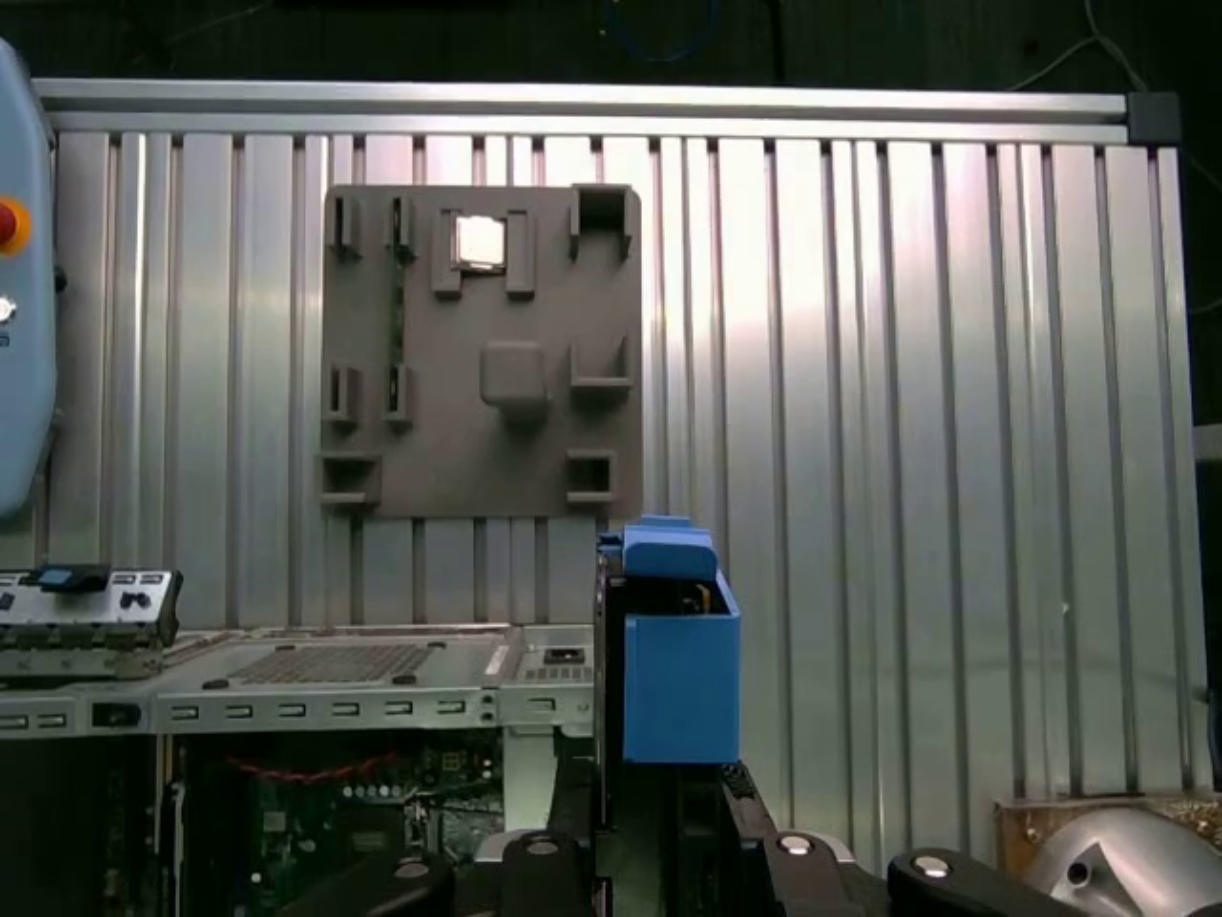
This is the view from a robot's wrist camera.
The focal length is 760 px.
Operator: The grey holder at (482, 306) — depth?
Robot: About 0.490 m
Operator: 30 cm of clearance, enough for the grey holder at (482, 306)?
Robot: Yes
